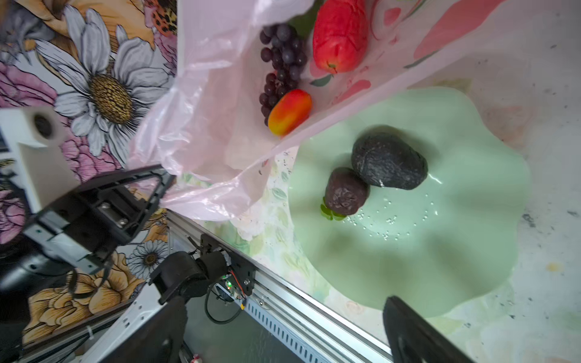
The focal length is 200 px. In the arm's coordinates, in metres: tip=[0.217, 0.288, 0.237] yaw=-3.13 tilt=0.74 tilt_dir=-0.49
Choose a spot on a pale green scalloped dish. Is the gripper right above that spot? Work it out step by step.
Pale green scalloped dish: at (440, 251)
Going straight down, the gripper lands at: (388, 213)
Gap right in the picture: about 0.058 m
Gap up in the picture: about -0.027 m
Picture right, in the arm's axes = (cos(yaw), sin(yaw)) = (cos(-3.13), sin(-3.13)) = (-1.000, -0.012)
Picture up, in the arm's axes = (-sin(yaw), cos(yaw)) = (0.012, -1.000)
Move = gap right * picture right + gap up * picture up = 0.058 * (-1.000, -0.012) + (-0.027) * (0.012, -1.000) = (-0.058, 0.026) m
Target = tip + move = (0.217, 0.288) + (-0.058, 0.026) = (0.159, 0.314) m
Distance to move = sqrt((-0.058)^2 + 0.026^2) = 0.064 m
Lined up (within 0.02 m)? 0.064 >= 0.02, so no
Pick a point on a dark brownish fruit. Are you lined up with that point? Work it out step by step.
Dark brownish fruit: at (346, 191)
Going straight down, the gripper lands at: (388, 213)
Gap right in the picture: about -0.037 m
Gap up in the picture: about 0.029 m
Picture right, in the arm's axes = (cos(yaw), sin(yaw)) = (cos(-3.13), sin(-3.13)) = (-1.000, -0.012)
Picture up, in the arm's axes = (-sin(yaw), cos(yaw)) = (0.012, -1.000)
Move = gap right * picture right + gap up * picture up = -0.037 * (-1.000, -0.012) + 0.029 * (0.012, -1.000) = (0.037, -0.029) m
Target = tip + move = (0.217, 0.288) + (0.037, -0.029) = (0.254, 0.259) m
Distance to move = sqrt(0.037^2 + (-0.029)^2) = 0.047 m
Lined up (within 0.02 m)? 0.047 >= 0.02, so no
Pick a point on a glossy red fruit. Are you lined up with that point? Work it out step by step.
Glossy red fruit: at (340, 38)
Going straight down, the gripper lands at: (388, 213)
Gap right in the picture: about -0.048 m
Gap up in the picture: about 0.190 m
Picture right, in the arm's axes = (cos(yaw), sin(yaw)) = (cos(-3.13), sin(-3.13)) = (-1.000, -0.012)
Picture up, in the arm's axes = (-sin(yaw), cos(yaw)) = (0.012, -1.000)
Move = gap right * picture right + gap up * picture up = -0.048 * (-1.000, -0.012) + 0.190 * (0.012, -1.000) = (0.050, -0.189) m
Target = tip + move = (0.217, 0.288) + (0.050, -0.189) = (0.267, 0.099) m
Distance to move = sqrt(0.050^2 + (-0.189)^2) = 0.196 m
Lined up (within 0.02 m)? 0.196 >= 0.02, so no
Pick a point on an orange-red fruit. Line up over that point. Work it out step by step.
Orange-red fruit: at (290, 111)
Going straight down, the gripper lands at: (388, 213)
Gap right in the picture: about -0.131 m
Gap up in the picture: about 0.132 m
Picture right, in the arm's axes = (cos(yaw), sin(yaw)) = (cos(-3.13), sin(-3.13)) = (-1.000, -0.012)
Picture up, in the arm's axes = (-sin(yaw), cos(yaw)) = (0.012, -1.000)
Move = gap right * picture right + gap up * picture up = -0.131 * (-1.000, -0.012) + 0.132 * (0.012, -1.000) = (0.133, -0.130) m
Target = tip + move = (0.217, 0.288) + (0.133, -0.130) = (0.350, 0.158) m
Distance to move = sqrt(0.133^2 + (-0.130)^2) = 0.186 m
Lined up to begin with (within 0.02 m)? 0.186 >= 0.02, so no
